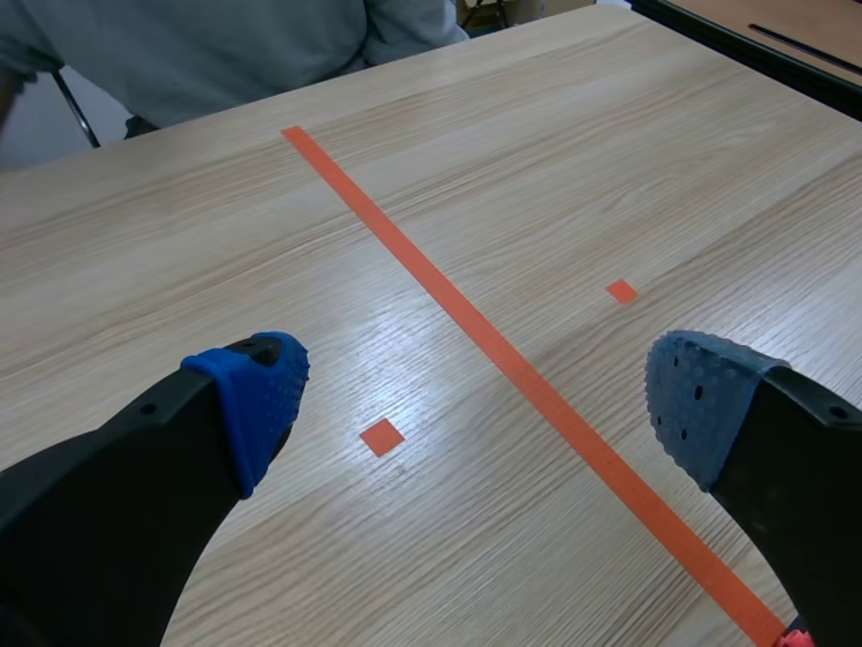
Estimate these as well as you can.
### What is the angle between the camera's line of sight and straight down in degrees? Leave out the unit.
37

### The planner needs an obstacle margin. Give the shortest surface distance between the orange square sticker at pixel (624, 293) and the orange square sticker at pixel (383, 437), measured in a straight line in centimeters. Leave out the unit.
19.7

